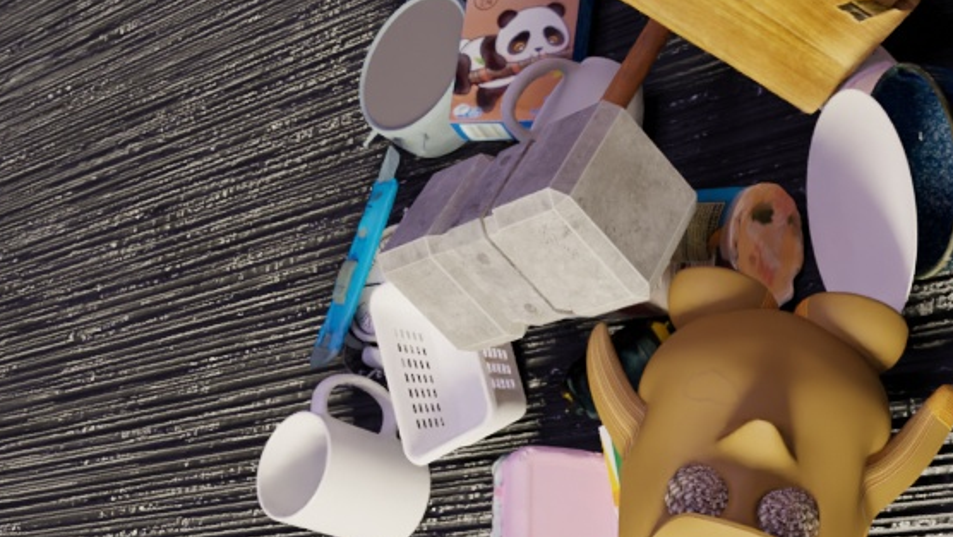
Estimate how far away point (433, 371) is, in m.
1.026
